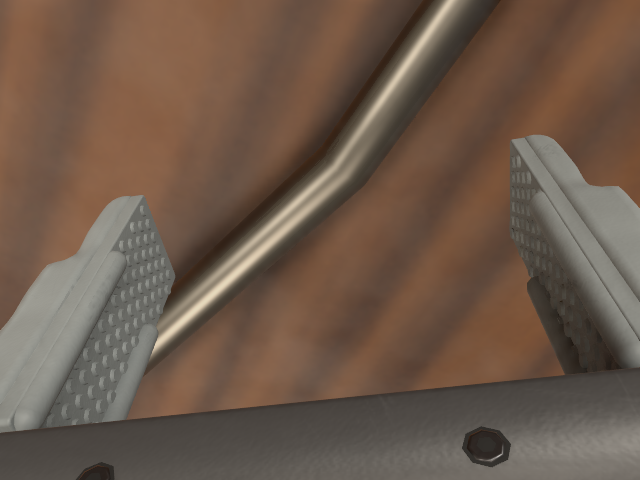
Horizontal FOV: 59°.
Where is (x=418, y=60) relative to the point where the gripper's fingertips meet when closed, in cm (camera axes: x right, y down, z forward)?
(3.1, -5.4, 4.0)

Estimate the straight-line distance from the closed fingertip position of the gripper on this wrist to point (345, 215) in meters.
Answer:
0.100

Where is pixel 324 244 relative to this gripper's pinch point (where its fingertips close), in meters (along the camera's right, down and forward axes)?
(0.000, 0.009, 0.108)

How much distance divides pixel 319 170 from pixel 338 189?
0.010m

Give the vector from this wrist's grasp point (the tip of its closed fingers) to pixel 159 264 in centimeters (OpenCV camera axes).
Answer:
(-4.6, 1.4, 0.0)

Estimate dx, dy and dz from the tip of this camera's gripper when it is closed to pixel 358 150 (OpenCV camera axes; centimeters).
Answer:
(1.2, -2.6, 5.8)

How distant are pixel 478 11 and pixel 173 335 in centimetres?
18.5

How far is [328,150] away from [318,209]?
0.078ft

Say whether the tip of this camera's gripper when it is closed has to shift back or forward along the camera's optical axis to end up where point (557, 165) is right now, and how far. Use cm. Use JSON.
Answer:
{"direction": "back", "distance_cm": 2.9}

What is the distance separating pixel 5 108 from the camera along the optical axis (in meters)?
0.228

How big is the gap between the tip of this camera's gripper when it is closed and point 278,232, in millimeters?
80

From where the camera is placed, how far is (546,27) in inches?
8.21

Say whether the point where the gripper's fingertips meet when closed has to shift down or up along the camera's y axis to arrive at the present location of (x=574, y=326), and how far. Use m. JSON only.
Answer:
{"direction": "down", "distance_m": 0.024}

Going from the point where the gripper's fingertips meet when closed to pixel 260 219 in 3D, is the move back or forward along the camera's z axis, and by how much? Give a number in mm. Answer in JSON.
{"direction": "forward", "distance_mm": 80}

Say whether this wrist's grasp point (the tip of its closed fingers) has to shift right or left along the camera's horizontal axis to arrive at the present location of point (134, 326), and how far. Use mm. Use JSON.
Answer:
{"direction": "left", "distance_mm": 47}

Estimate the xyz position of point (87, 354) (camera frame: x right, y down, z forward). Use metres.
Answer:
(-0.046, 0.023, 0.112)

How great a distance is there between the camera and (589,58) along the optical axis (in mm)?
214

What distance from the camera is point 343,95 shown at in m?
0.223

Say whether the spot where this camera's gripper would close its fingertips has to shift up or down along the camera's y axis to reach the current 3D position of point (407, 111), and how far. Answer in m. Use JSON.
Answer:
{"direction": "up", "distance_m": 0.039}

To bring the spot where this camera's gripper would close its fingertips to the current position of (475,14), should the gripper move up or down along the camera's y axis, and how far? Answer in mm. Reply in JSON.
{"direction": "up", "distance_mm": 66}
